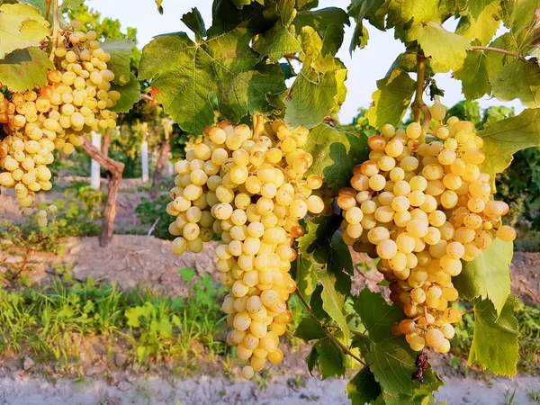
In this picture, how far from the camera is the white grape bunch at (248, 224), in centimetres?
68.8cm.
So how far is the yellowing leaf at (495, 337) from the white grape bunch at (248, 224), in centimetres?
36.0cm.
Give the 3D distance separating the grape stem at (418, 98) and the grape leaf at (210, 76). [centimetres]
22.5cm.
Check whether the distance from the camera to the grape stem at (418, 98) is below 40cm.
No.
Which sits in front relative to the camera, the spot at pixel (508, 322) or the spot at pixel (466, 142)?
The spot at pixel (466, 142).
What is the distance between the spot at pixel (466, 142) and the spot at pixel (481, 68), measured point to point, in centimetres?
22.2cm.
The spot at pixel (481, 68) and the spot at pixel (533, 82): which one is nearer to the camera?
The spot at pixel (533, 82).
How much distance separates the camera from the grape leaf at (210, 76), in centimetres?
75.3cm.
